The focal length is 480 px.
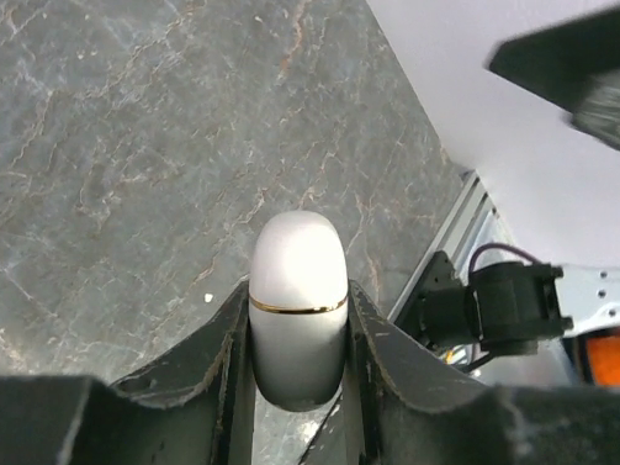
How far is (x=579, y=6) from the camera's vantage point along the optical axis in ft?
1.878

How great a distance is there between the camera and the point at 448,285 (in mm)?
591

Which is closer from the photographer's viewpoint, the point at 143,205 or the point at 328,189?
the point at 143,205

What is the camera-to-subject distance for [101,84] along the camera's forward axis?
13.38 inches

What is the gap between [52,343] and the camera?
0.914 ft

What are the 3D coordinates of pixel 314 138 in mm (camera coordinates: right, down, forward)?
(5, -96, 497)

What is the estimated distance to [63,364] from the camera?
0.918 ft

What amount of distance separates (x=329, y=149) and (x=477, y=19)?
30.3 centimetres

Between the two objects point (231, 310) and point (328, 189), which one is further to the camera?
point (328, 189)

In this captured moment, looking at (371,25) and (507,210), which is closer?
(371,25)

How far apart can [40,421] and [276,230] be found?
3.31 inches

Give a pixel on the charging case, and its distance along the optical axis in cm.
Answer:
[297,262], 10.8 cm

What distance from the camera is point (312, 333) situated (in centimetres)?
10.6

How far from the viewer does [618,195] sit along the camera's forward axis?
2.199 feet

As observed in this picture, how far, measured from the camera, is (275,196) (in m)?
0.437

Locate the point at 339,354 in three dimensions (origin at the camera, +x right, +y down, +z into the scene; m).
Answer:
(0.007, 0.028, 0.112)

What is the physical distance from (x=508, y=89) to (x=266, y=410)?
53.4cm

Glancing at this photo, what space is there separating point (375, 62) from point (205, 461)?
0.622 m
